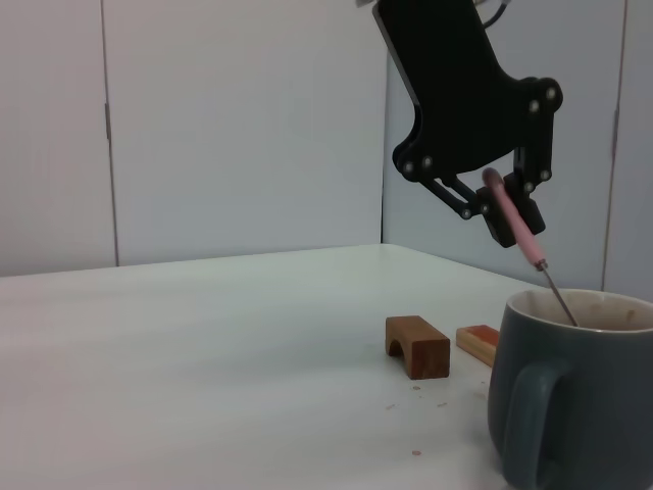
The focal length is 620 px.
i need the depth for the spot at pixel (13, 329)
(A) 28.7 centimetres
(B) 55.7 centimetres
(B)

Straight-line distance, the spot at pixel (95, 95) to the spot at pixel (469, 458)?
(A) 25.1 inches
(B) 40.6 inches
(A)

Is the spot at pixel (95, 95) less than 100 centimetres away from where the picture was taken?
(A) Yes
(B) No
(A)

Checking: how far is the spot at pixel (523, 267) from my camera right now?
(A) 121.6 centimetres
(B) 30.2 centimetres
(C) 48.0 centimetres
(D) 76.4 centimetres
(D)

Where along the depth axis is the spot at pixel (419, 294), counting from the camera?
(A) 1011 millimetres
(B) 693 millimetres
(B)

